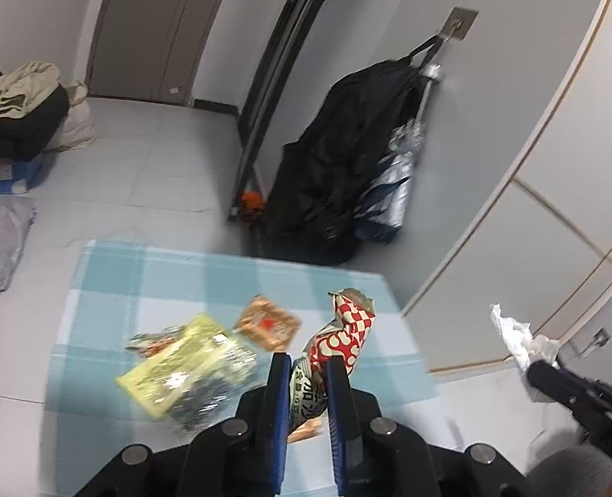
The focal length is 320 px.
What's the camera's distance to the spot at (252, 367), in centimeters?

Estimated at 26.9 centimeters.

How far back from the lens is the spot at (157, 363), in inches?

The spot at (157, 363) sits about 9.0 inches away.

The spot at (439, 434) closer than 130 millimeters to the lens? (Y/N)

N

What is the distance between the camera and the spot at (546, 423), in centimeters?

The camera is 84.8 centimeters from the spot at (546, 423).

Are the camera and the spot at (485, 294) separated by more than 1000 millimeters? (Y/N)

N

